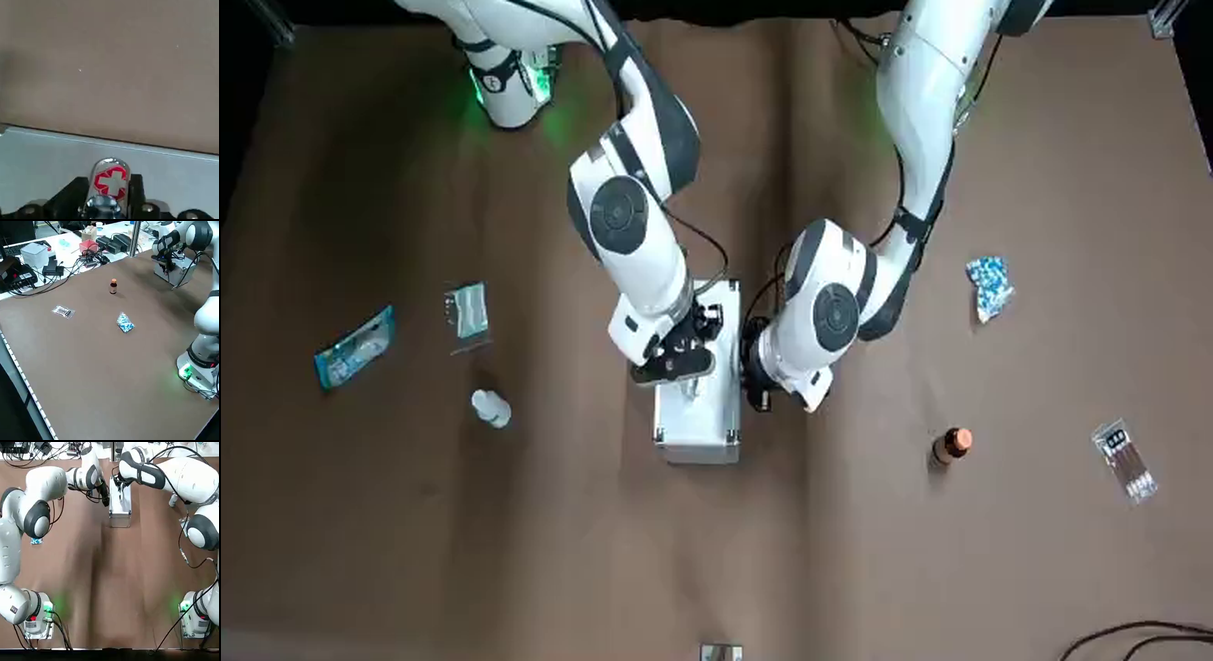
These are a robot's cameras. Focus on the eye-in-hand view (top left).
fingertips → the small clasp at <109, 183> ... 0.009 m
